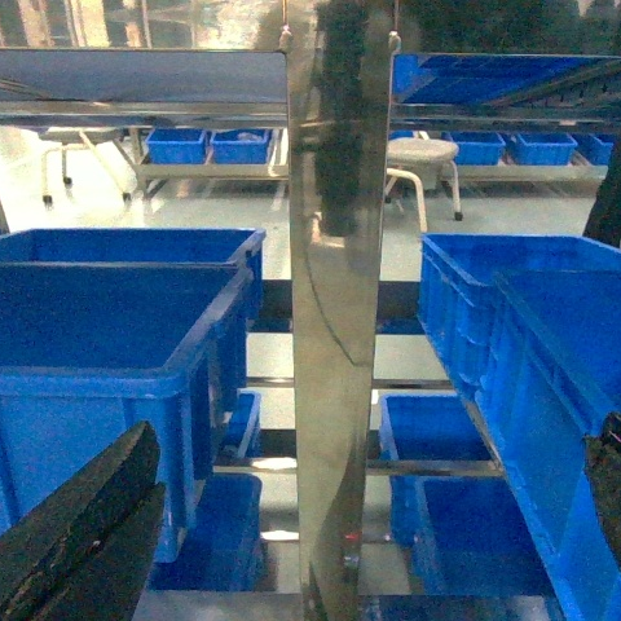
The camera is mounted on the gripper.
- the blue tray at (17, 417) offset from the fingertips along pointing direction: 20 centimetres
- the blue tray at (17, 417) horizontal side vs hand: left
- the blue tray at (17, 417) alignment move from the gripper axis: left: 23 centimetres / down: 17 centimetres
